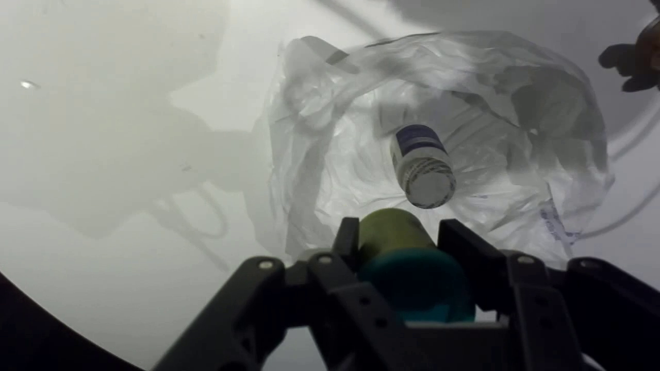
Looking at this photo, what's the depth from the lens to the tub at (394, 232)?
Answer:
About 14.7 centimetres.
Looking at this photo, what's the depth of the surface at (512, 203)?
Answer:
About 39.2 centimetres.
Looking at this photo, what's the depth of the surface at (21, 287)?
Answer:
About 48.7 centimetres.
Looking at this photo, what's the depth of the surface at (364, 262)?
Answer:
About 13.8 centimetres.
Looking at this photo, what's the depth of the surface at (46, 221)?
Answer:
About 42.6 centimetres.
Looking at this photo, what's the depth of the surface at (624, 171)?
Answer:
About 38.6 centimetres.
